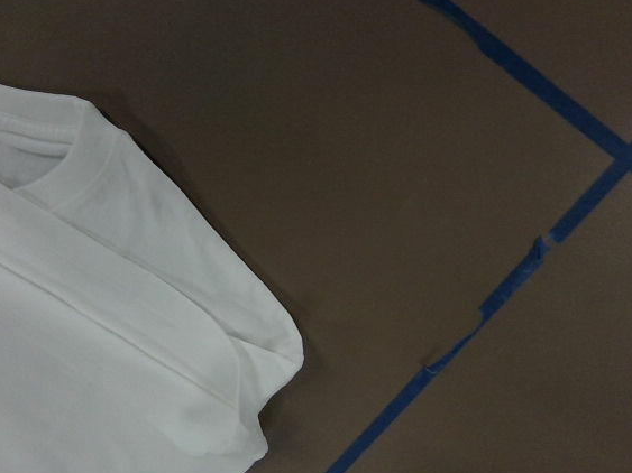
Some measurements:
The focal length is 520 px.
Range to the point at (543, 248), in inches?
Roughly 11.9 inches.

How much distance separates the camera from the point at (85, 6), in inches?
It's about 11.9 inches away.

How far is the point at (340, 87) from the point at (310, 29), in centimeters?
I'd say 3.6 centimeters.

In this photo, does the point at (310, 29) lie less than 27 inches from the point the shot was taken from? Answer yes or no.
yes

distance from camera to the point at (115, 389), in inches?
13.5 inches from the camera.

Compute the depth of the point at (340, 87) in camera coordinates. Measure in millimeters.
I'd say 295 millimeters.

